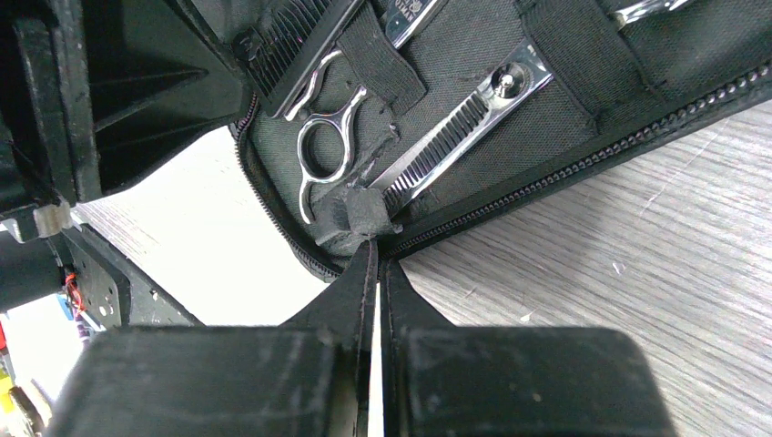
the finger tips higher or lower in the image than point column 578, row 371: higher
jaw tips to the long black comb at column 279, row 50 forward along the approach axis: 5 centimetres
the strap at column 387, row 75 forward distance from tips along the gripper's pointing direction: 3 centimetres
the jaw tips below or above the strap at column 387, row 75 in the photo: below
